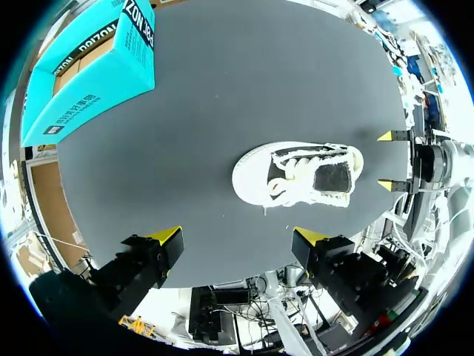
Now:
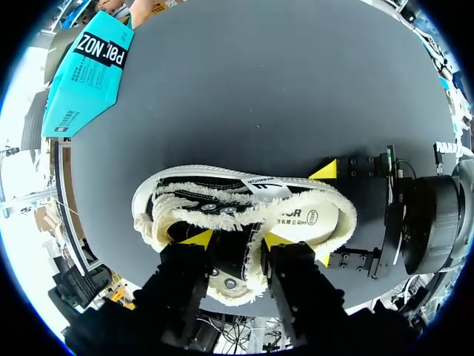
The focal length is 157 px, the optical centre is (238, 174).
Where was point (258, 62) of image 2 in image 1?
[299, 74]
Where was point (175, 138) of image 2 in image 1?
[249, 123]
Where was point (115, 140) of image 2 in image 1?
[158, 130]
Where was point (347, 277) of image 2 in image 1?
[355, 204]
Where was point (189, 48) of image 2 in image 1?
[242, 49]
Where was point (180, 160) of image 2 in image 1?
[257, 140]
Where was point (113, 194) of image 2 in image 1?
[161, 191]
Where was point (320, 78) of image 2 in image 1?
[330, 88]
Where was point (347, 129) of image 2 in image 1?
[344, 117]
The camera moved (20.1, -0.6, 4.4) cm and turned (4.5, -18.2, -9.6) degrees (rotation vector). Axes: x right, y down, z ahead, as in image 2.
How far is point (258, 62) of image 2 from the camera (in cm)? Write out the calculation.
In image 1: (299, 74)
Lens distortion: too large to triangulate
Depth by eye ≈ 16.8 cm
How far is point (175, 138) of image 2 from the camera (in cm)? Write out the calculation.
In image 1: (249, 123)
Lens distortion: too large to triangulate
Depth by eye ≈ 20.2 cm
